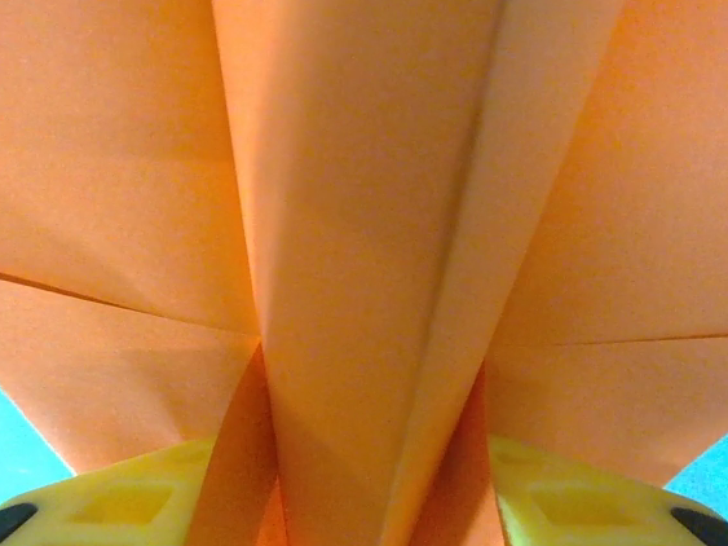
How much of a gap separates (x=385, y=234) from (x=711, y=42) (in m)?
0.046

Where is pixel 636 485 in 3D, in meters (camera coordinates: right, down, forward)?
(0.038, 0.030, 0.072)

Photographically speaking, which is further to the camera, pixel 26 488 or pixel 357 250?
pixel 26 488

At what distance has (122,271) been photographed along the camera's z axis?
7.9 cm

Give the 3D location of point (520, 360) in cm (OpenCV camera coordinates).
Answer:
(2.6, 1.5, 8.6)

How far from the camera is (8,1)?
2.43 inches

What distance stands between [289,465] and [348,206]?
4.9 centimetres

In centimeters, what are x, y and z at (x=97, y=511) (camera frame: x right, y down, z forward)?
(-3.6, 3.2, 6.7)

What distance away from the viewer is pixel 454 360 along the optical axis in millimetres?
68

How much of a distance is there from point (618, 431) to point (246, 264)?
73 millimetres

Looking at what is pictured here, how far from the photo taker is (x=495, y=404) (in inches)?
3.53

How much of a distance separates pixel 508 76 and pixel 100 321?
7.1 cm

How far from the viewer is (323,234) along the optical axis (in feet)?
0.205

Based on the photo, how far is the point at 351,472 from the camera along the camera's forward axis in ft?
0.254

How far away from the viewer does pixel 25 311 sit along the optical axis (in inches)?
3.17

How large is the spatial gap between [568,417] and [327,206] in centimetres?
6.2

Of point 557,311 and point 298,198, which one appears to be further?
point 557,311

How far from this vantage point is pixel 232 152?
70 mm

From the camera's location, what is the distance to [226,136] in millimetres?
70

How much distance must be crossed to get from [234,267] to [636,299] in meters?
0.064

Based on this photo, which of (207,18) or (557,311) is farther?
(557,311)
